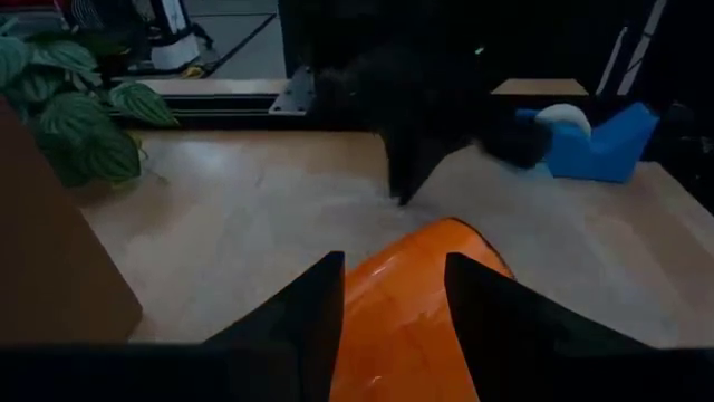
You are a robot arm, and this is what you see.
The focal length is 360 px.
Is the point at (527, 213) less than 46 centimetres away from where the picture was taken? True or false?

true

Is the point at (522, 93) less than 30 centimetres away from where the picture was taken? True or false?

false

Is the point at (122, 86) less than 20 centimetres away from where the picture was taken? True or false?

false

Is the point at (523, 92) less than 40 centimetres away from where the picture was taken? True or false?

false

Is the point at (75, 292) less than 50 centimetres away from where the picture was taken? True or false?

true

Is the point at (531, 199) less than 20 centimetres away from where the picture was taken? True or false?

false

